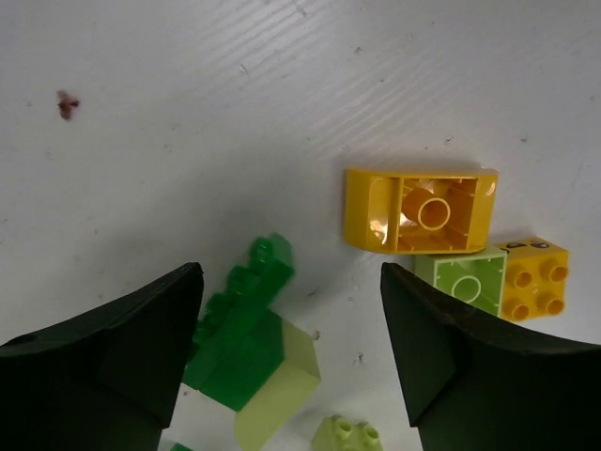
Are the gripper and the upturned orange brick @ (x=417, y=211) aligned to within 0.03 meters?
No.
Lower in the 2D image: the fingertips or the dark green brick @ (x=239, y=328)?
The dark green brick @ (x=239, y=328).
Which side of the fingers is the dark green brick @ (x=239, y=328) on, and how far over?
0.02 meters to the left.
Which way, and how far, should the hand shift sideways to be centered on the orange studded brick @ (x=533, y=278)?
0.10 meters to the right.
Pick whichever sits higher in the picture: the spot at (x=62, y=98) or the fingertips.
The spot at (x=62, y=98).
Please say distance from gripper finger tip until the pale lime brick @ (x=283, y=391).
Roughly 0.05 meters.
